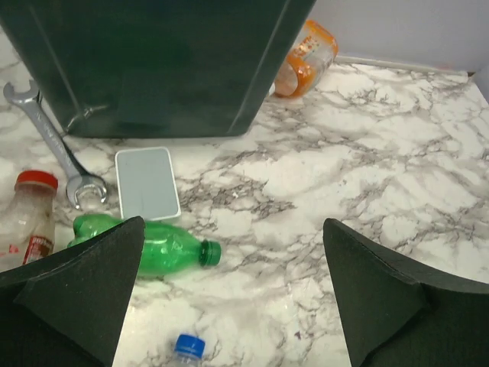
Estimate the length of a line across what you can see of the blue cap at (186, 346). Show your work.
Real span ≈ 3.0 cm
Edges: (175, 344), (203, 351)
Span in pixels = √((203 - 175)² + (351 - 344)²) = 29 px
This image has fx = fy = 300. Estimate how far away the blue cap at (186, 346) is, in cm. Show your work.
Depth = focal length · real span / span in pixels = 300 · 3.0 / 29 = 31.0 cm
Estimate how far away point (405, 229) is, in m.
0.471
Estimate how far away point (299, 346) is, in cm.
35.4
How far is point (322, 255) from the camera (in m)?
0.415
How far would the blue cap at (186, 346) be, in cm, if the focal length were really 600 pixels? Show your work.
Depth = focal length · real span / span in pixels = 600 · 3.0 / 29 = 62.1 cm
